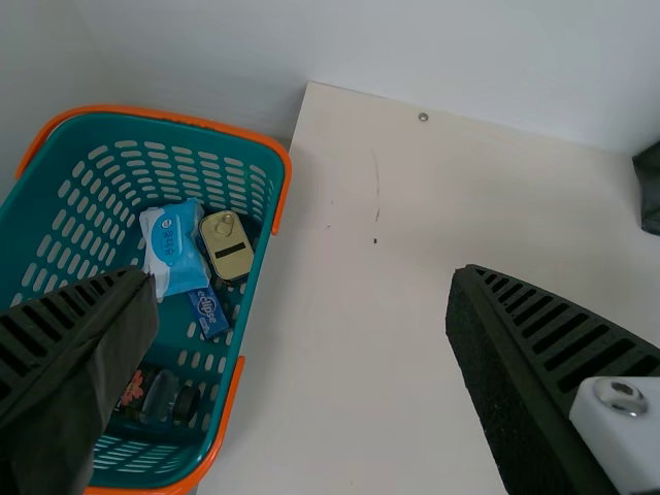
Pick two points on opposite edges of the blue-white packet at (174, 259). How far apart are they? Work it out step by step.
Physical size ≈ 12.7 cm
Opposite edges: (169, 204), (178, 292)
Size in pixels = √((178 − 169)² + (292 − 204)²) = 88 px
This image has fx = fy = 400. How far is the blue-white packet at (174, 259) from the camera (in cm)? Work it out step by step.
Distance = focal length × physical size ÷ size in pixels = 400 × 12.7 ÷ 88 = 57.7 cm
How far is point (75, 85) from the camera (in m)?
0.57
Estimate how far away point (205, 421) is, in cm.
50.5
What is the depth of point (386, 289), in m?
0.46
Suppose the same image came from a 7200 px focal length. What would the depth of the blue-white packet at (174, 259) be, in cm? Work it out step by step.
Distance = focal length × physical size ÷ size in pixels = 7200 × 12.7 ÷ 88 = 1039.1 cm
